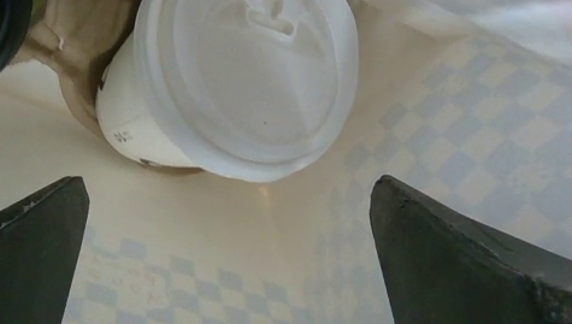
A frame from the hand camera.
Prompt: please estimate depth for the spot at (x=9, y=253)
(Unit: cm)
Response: It's about 9.7cm away.

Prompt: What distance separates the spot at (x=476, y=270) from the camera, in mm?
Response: It's 93mm away.

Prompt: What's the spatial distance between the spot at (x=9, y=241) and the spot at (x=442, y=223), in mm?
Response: 87mm

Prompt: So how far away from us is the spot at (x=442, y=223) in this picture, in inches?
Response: It's roughly 4.4in from the lens.

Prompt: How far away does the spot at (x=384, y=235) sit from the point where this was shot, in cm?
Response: Roughly 14.3cm from the viewpoint.

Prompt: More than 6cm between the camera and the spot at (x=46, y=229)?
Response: yes

